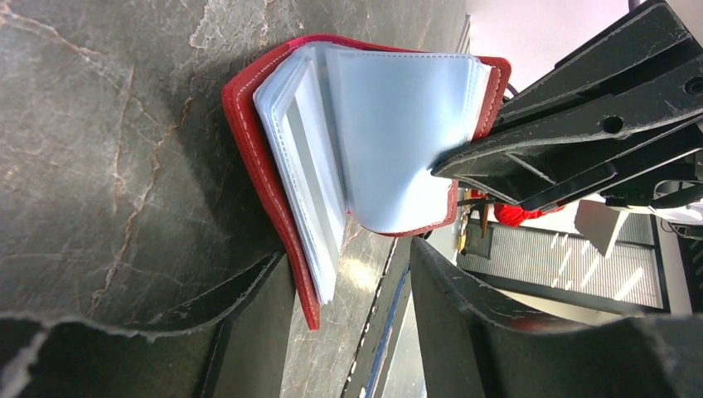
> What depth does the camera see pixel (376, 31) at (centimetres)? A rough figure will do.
~23 cm
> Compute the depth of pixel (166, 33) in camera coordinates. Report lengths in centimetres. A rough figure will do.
~9 cm
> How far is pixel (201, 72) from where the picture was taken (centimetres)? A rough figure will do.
~11 cm
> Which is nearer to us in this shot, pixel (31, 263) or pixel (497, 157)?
Pixel (31, 263)
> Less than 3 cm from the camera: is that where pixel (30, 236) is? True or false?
False
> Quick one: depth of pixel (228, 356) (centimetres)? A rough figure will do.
~7 cm
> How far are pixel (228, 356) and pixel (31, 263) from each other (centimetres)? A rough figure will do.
~5 cm
